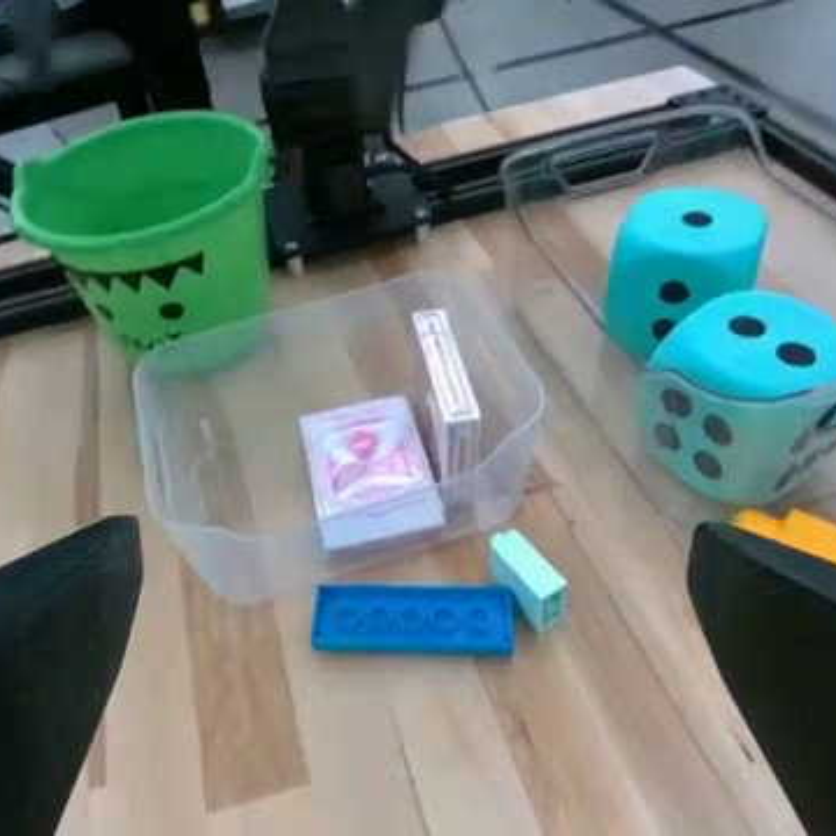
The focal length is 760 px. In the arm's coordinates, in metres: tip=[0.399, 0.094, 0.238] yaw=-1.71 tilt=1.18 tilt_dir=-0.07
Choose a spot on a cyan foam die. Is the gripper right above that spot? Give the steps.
Cyan foam die: at (758, 347)
Spot straight below the gripper: below the image
Error right in the image ≈ 0.169 m
Error up in the image ≈ 0.229 m
Image right, in the arm's axes = (cos(yaw), sin(yaw)) = (cos(-1.71), sin(-1.71)) = (-0.139, -0.990)
Image up, in the arm's axes = (-sin(yaw), cos(yaw)) = (0.990, -0.139)
Move = error right × image right + error up × image up = 0.169 × (-0.139, -0.990) + 0.229 × (0.990, -0.139) = (0.203, -0.199) m
Target = tip + move = (0.399, 0.094) + (0.203, -0.199) = (0.602, -0.105) m
Length of the move = √(0.203² + (-0.199)²) = 0.284 m
Lined up (within 0.02 m)? 0.284 ≥ 0.02, so no
